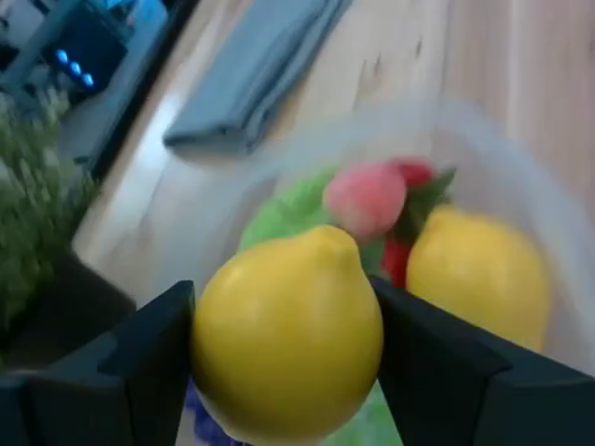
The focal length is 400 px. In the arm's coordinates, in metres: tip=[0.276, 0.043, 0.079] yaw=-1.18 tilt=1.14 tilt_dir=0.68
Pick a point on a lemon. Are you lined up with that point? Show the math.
Lemon: at (285, 332)
Where the gripper would land, going straight down: (380, 395)
Gap right in the picture ≈ 0.011 m, after correcting for the viewing angle (in raw pixels, the point is left of the landing spot)
Gap up in the picture ≈ -0.022 m, after correcting for the viewing angle (in raw pixels, the point is above the landing spot)
Picture right, in the arm's axes = (cos(yaw), sin(yaw)) = (cos(-1.18), sin(-1.18)) = (0.381, -0.925)
Picture up, in the arm's axes = (-sin(yaw), cos(yaw)) = (0.925, 0.381)
Move = gap right · picture right + gap up · picture up = 0.011 · (0.381, -0.925) + (-0.022) · (0.925, 0.381) = (-0.016, -0.019) m
Goal = tip + move = (0.276, 0.043) + (-0.016, -0.019) = (0.260, 0.024) m
Distance to move = √((-0.016)² + (-0.019)²) = 0.025 m
Lined up (within 0.02 m)? 0.025 ≥ 0.02, so no
